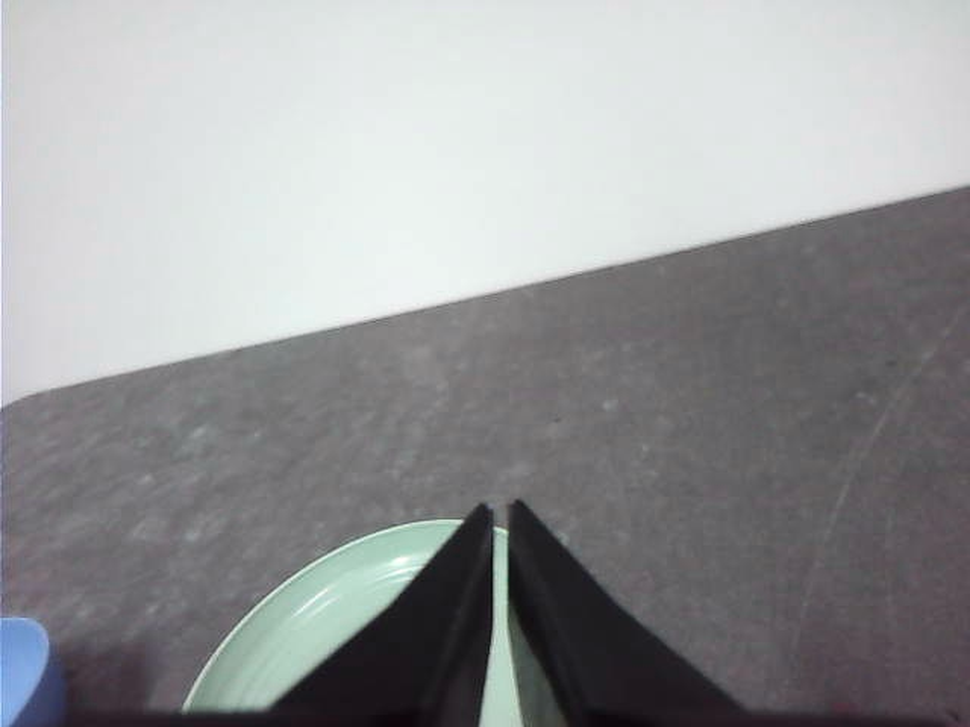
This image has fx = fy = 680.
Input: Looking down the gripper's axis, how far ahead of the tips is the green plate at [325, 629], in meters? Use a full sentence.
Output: Projected onto the approach axis, the distance from the fingertips to the green plate at [325, 629] comes to 0.200 m.
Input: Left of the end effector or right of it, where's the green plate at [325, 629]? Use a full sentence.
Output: From the hand's current position, the green plate at [325, 629] is to the left.
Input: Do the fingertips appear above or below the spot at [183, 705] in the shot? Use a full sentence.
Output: In the shot, the fingertips are above the spot at [183, 705].
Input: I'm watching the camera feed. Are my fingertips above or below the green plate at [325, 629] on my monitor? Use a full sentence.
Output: In the photo, the fingertips are above the green plate at [325, 629].
